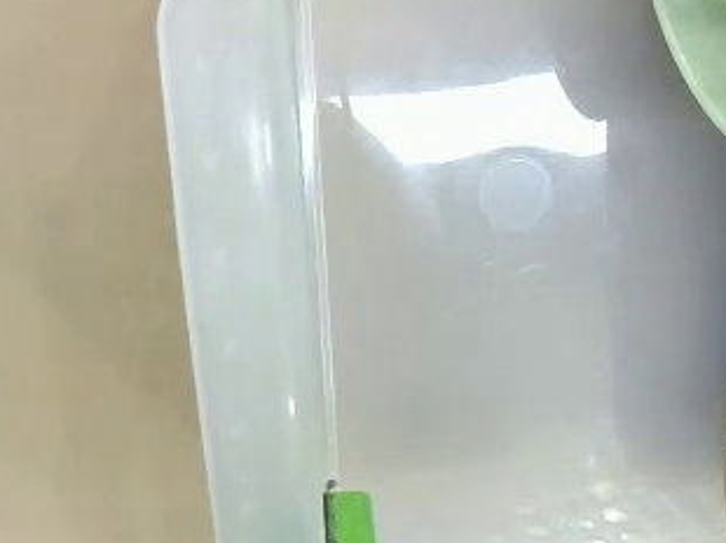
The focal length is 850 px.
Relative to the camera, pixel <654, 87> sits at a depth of 0.19 m.
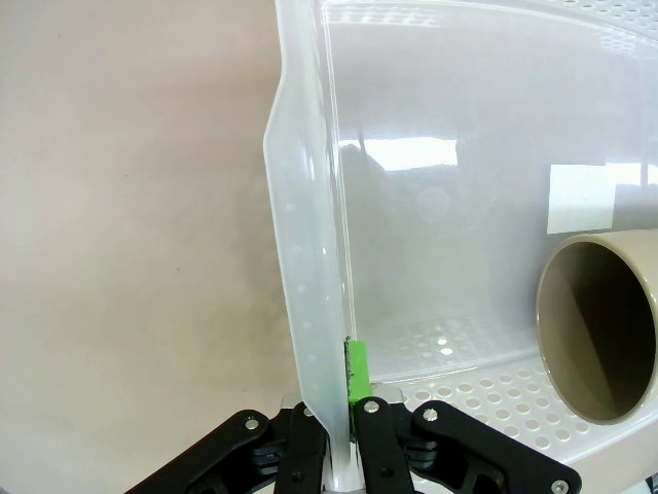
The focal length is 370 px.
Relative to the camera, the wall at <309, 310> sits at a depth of 0.09 m.
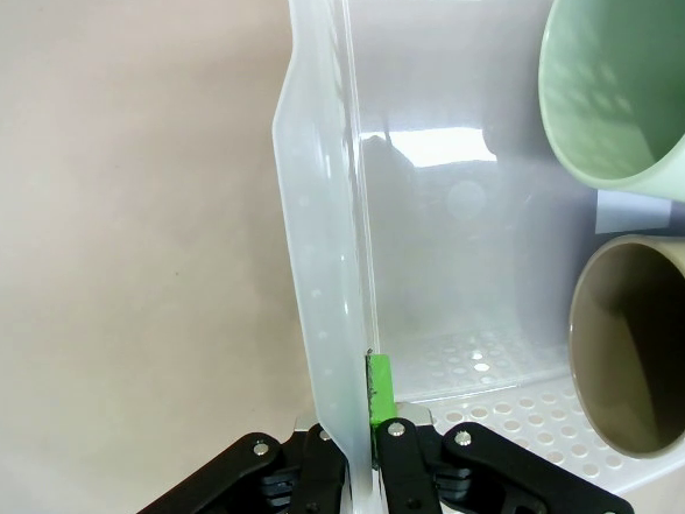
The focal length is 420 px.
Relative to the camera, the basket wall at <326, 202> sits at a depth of 0.08 m.
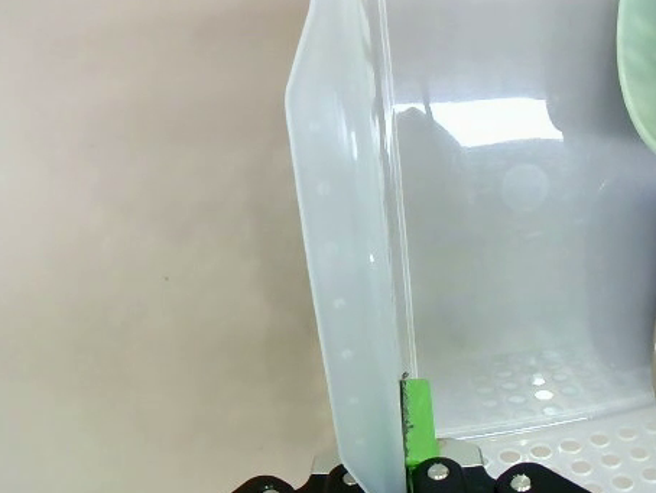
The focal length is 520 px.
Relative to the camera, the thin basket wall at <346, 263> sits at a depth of 0.08 m.
